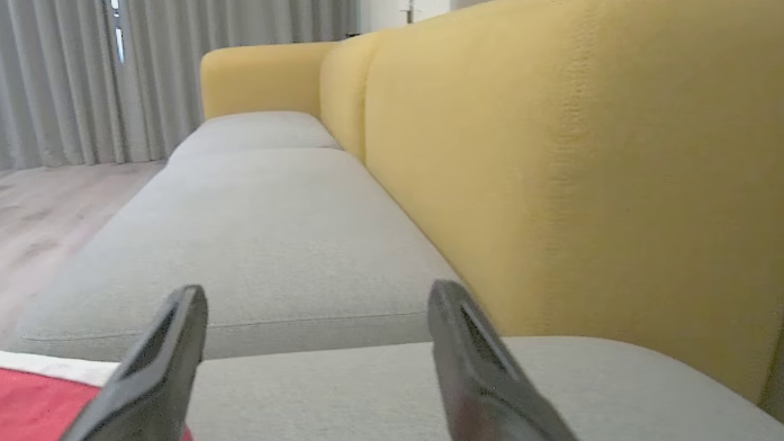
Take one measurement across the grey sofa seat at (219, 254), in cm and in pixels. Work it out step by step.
Physical size ~ 50.6 cm
Edge pixels: (63, 267), (425, 239)
Apparent size = sqrt((425 - 63)**2 + (267 - 239)**2) = 363 px
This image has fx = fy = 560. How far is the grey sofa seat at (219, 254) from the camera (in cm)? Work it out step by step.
Depth = focal length * physical size / apparent size = 560 * 50.6 / 363 = 78.1 cm
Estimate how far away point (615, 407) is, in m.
0.377
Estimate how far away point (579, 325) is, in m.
0.588
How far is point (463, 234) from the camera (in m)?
0.749
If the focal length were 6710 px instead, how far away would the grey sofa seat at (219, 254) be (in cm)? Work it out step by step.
Depth = focal length * physical size / apparent size = 6710 * 50.6 / 363 = 935.3 cm
